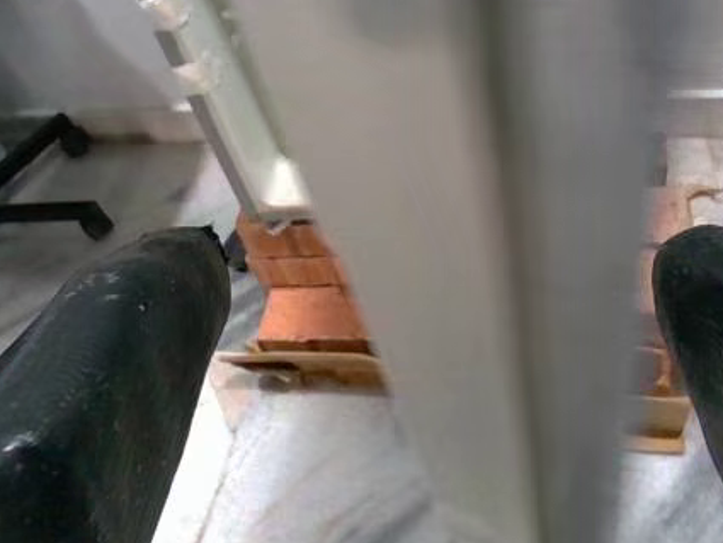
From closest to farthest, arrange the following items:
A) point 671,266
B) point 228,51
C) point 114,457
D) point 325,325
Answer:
point 114,457 < point 671,266 < point 228,51 < point 325,325

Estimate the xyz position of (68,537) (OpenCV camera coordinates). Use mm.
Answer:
(-26, 23, 65)

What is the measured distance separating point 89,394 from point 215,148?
0.77m

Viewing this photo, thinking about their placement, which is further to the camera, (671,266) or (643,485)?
(643,485)

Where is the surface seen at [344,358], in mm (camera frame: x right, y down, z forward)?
(-21, 113, 923)

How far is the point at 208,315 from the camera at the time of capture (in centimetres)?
9.5

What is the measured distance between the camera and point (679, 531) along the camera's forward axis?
2.501 feet

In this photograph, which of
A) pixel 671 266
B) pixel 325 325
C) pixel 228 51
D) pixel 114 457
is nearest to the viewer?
pixel 114 457

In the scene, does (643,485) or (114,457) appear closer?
(114,457)

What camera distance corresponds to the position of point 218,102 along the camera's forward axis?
0.76 m

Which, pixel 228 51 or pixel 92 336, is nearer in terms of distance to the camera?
pixel 92 336

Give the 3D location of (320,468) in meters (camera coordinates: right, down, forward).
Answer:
(-0.050, 0.250, 0.905)

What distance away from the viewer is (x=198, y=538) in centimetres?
89.0

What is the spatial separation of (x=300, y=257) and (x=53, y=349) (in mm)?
898

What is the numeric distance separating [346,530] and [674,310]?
819 millimetres

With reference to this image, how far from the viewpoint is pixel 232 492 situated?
3.007ft

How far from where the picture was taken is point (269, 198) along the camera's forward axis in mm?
872

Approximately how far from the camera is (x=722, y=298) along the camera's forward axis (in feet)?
0.26

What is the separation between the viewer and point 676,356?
9.4 cm

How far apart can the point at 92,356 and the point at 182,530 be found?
91.4cm

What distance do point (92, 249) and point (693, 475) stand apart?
1037mm

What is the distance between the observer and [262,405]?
98.3 cm
